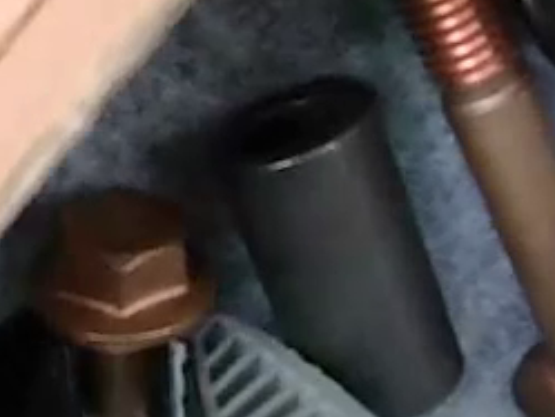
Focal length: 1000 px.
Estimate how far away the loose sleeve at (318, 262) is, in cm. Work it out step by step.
Physical size ≈ 1.7 cm
Endpoints: (260, 282), (419, 230)
Apparent size = sqrt((419 - 260)^2 + (282 - 230)^2) = 167 px
Distance = focal length * physical size / apparent size = 1000 * 1.7 / 167 = 10.2 cm
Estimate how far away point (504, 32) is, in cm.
10.0
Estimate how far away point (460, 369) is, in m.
0.110
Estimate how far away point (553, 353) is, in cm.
11.3
